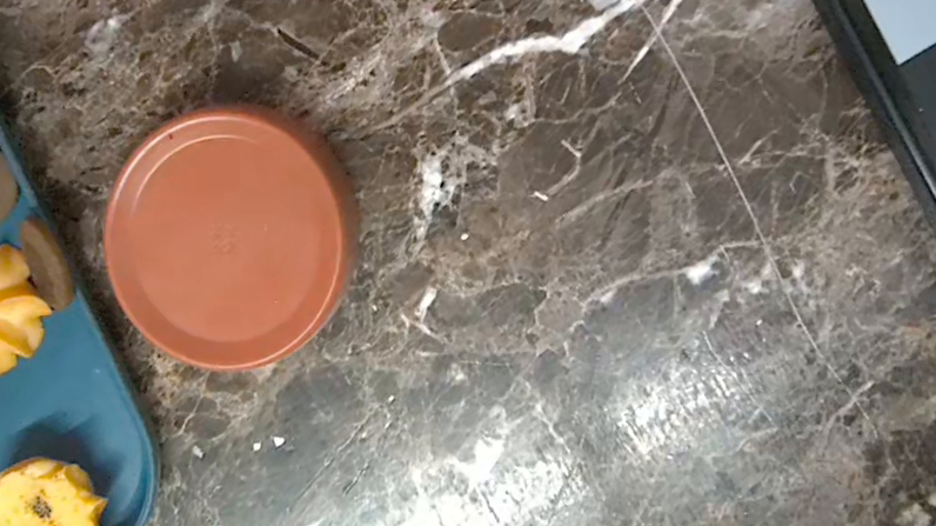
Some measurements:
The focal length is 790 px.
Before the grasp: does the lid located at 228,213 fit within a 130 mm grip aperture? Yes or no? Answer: yes
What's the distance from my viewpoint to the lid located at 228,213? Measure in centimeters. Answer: 26
